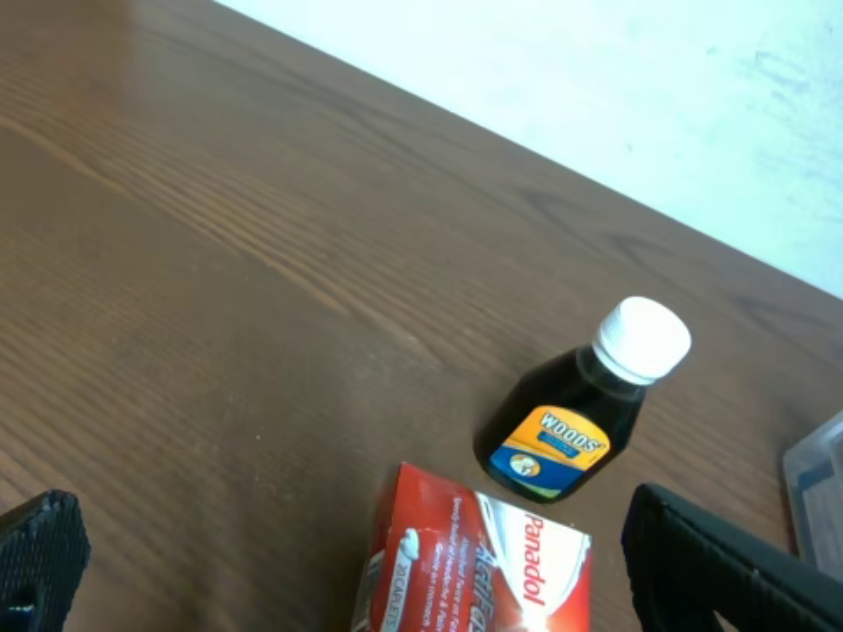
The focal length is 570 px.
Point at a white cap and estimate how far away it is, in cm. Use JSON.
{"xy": [643, 341], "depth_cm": 21.3}
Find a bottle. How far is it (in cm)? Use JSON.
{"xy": [554, 436], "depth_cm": 25.0}
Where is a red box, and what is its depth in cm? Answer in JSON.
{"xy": [475, 567], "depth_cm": 21.3}
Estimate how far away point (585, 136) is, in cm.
55.9
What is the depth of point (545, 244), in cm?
46.0
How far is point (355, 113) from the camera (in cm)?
53.5
